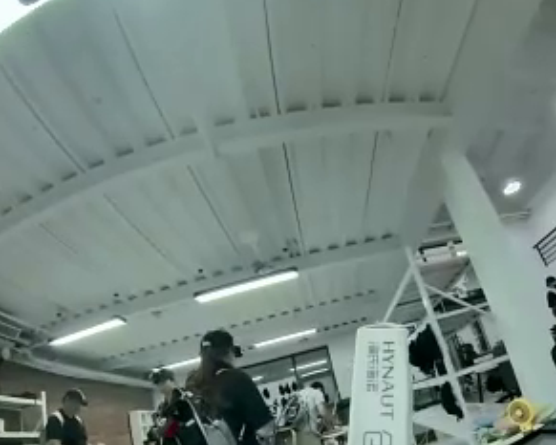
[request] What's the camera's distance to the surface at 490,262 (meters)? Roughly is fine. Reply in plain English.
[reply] The surface at 490,262 has a depth from the camera of 1.6 m.
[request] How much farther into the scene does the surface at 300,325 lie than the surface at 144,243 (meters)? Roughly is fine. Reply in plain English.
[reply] The depth of the surface at 300,325 exceeds that of the surface at 144,243 by 2.2 m.
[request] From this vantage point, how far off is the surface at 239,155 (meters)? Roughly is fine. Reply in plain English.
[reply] The distance from the camera to the surface at 239,155 is 2.4 m.
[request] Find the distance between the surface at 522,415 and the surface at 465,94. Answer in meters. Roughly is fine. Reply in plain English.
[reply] A string stretched from the surface at 522,415 to the surface at 465,94 would measure 2.0 m.
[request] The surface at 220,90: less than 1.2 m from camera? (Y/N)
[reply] N
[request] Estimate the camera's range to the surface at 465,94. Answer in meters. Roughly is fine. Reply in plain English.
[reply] In camera coordinates, the surface at 465,94 has a depth of 1.7 m.
